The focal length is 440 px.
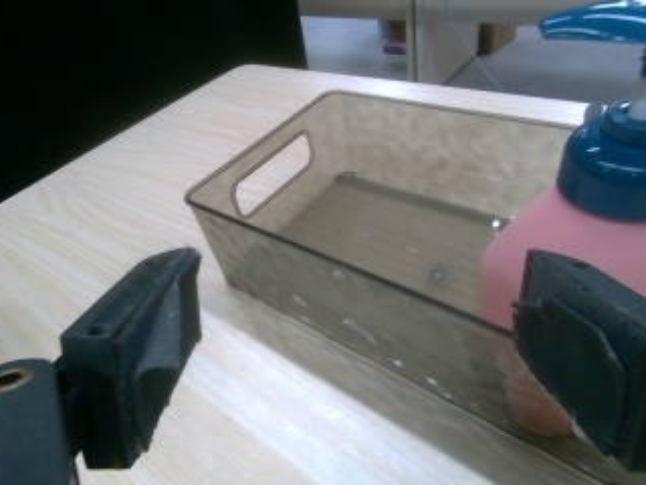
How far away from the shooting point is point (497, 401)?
0.630 ft

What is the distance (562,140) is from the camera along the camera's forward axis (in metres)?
0.26

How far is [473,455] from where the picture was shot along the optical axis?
0.20 meters

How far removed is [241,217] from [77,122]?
77.8 centimetres

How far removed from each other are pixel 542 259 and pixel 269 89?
51.9cm

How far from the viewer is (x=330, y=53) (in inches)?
92.28

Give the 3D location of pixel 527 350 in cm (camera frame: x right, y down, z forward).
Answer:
(4.4, 2.3, 9.5)

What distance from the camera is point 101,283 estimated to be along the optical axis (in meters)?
0.33

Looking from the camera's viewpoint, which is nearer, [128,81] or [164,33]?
[128,81]

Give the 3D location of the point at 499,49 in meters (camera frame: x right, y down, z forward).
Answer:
(0.803, -0.878, 1.997)

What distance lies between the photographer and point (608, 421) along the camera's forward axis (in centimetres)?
7.2

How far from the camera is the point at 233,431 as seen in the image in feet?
0.75

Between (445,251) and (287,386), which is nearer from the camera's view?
(287,386)

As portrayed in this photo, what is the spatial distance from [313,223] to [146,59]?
0.92m

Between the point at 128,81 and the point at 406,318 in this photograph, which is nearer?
the point at 406,318

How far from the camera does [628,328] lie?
0.07 m

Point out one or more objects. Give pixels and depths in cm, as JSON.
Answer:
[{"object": "pink pump bottle", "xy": [612, 243], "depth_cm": 13.7}]

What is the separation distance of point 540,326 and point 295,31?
1423 millimetres
